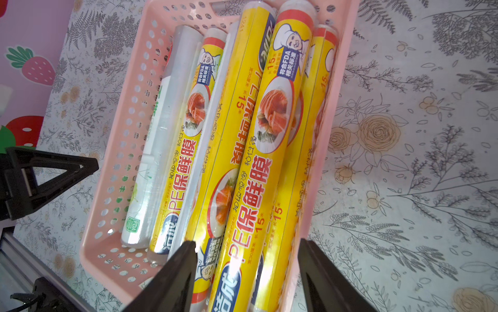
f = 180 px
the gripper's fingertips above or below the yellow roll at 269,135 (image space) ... below
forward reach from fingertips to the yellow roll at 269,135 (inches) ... 4
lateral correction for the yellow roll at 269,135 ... right
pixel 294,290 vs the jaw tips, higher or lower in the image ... lower
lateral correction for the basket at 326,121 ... right
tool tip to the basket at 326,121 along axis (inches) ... 3
